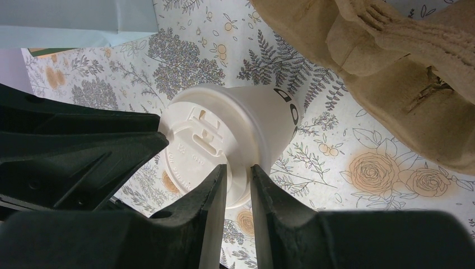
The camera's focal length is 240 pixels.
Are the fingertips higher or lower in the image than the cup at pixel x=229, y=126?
Lower.
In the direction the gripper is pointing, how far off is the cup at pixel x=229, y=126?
Approx. 0.012 m.
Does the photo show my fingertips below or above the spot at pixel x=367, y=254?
Above.
